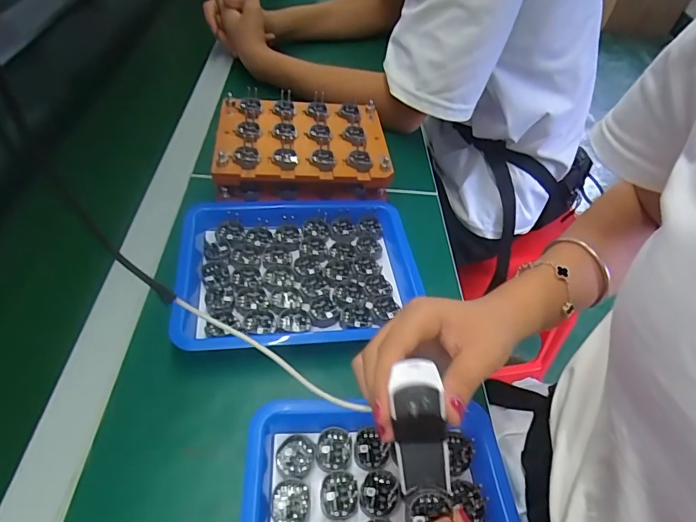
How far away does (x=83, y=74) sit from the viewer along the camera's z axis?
135.8 centimetres

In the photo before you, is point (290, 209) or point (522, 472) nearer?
point (522, 472)

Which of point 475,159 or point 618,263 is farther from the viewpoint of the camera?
point 475,159

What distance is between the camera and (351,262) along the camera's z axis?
43.4cm

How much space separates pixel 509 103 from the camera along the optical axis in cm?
59.2

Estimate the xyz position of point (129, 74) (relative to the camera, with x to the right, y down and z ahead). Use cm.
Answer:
(-66.1, -56.5, 133.9)

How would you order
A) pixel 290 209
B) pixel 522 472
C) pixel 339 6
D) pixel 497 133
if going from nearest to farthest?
pixel 522 472, pixel 290 209, pixel 497 133, pixel 339 6

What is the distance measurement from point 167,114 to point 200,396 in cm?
133.2

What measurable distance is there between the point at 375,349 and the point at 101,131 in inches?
57.18

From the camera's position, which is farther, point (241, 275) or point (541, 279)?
point (241, 275)

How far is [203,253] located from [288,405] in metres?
0.178

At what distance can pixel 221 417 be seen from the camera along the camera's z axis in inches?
13.08

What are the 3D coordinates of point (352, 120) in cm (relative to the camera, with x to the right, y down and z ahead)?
(0.5, -17.0, 53.3)

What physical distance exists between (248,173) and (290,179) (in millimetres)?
42

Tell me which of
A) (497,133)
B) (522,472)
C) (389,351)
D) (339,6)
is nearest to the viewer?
(389,351)

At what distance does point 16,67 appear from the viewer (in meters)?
1.305

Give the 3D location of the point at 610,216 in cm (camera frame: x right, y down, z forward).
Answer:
(20.4, -3.4, 34.4)

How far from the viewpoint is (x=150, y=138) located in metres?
1.462

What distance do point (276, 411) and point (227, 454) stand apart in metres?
0.046

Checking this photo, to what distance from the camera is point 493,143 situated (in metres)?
0.682

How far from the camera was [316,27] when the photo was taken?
2.534 feet

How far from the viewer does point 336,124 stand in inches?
20.55

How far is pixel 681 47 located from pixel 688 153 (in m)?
0.052
